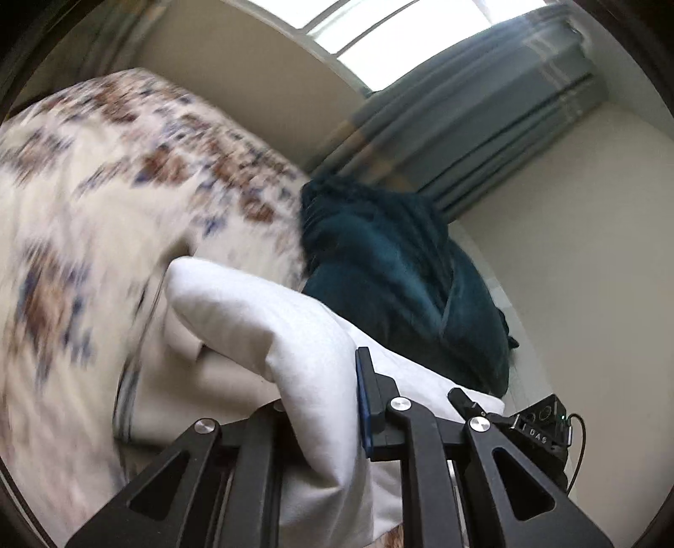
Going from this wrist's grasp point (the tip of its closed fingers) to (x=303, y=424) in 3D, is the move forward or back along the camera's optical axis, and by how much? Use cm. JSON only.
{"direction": "back", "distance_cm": 5.7}

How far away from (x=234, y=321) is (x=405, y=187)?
1.43m

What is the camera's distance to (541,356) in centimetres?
77.7

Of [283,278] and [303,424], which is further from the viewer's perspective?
[283,278]

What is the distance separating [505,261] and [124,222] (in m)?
1.46

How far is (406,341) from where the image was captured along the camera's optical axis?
1.917 ft

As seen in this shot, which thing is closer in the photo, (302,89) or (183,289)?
(183,289)

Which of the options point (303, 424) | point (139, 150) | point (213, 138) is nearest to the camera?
point (303, 424)

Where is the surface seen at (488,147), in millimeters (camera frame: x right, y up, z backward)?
(831, 764, -1095)

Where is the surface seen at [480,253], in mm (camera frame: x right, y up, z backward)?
(768, 171, -1238)

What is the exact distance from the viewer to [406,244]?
0.72 metres

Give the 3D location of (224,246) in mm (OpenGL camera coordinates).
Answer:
(-253, 88, -531)

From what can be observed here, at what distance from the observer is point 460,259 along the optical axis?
808mm

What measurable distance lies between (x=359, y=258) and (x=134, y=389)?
0.54 metres

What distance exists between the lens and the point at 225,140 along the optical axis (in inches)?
29.18

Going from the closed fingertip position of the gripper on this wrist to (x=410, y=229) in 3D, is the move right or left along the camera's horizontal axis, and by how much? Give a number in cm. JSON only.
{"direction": "right", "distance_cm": 21.9}

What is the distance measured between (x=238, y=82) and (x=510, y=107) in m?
1.45

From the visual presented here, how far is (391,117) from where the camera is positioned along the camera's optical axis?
105.2 centimetres

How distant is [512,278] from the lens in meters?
1.04

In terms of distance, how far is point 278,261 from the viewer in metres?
0.65

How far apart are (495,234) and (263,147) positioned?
4.065 ft

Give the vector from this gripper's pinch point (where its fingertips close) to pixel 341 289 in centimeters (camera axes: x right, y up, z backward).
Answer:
(0.8, 2.6, -45.4)

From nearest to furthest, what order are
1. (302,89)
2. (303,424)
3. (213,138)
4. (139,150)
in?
(303,424), (139,150), (213,138), (302,89)

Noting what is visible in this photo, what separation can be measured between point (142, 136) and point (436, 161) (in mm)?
1334

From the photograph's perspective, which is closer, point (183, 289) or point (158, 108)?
point (183, 289)

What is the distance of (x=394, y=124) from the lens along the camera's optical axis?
1070 millimetres

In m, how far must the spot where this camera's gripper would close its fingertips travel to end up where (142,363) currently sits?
0.31
